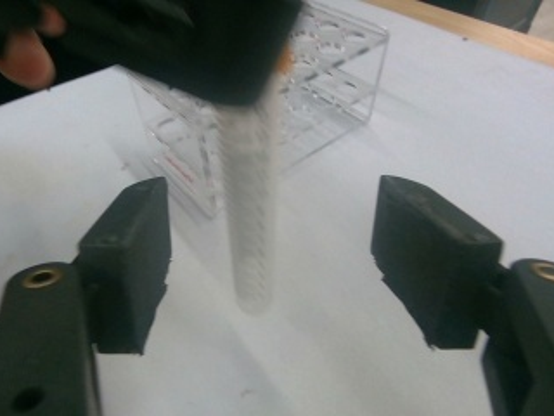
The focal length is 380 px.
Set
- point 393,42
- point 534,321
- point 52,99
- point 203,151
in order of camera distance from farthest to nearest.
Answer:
point 393,42, point 52,99, point 203,151, point 534,321

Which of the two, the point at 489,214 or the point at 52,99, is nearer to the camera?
the point at 489,214

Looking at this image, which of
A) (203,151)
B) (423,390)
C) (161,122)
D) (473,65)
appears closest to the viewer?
(423,390)

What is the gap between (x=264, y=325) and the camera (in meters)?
0.192

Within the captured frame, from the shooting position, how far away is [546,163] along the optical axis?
0.906 feet

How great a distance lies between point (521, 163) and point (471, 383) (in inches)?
6.69

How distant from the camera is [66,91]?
0.339 metres

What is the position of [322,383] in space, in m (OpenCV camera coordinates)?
(0.021, 0.081, 0.174)

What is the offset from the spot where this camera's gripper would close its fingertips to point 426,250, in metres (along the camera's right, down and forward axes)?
(0.033, 0.001, -0.027)

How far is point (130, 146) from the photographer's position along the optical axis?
0.938 ft

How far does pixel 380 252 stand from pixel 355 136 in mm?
205

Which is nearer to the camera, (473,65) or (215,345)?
(215,345)

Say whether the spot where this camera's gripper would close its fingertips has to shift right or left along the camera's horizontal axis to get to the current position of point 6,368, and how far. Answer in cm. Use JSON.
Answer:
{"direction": "left", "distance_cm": 3.7}

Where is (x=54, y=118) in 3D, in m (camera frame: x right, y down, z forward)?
(-0.193, -0.077, 0.310)

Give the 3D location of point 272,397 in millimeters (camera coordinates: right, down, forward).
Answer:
(-2, 86, 170)

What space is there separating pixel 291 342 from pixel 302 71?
0.509 ft

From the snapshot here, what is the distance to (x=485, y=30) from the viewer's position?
461mm

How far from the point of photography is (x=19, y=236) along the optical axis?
0.227 metres

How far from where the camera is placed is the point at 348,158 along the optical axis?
0.278 m

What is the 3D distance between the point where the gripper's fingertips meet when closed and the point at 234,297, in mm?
100

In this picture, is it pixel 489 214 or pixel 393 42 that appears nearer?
pixel 489 214

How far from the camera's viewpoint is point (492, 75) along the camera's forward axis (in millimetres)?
355

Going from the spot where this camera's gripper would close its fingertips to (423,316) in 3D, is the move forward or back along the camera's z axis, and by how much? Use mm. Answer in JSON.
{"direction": "back", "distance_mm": 24}

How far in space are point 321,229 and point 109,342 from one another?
171mm

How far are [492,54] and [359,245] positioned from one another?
27.9 centimetres

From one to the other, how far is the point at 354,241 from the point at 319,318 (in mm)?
55

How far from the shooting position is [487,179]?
0.870 ft
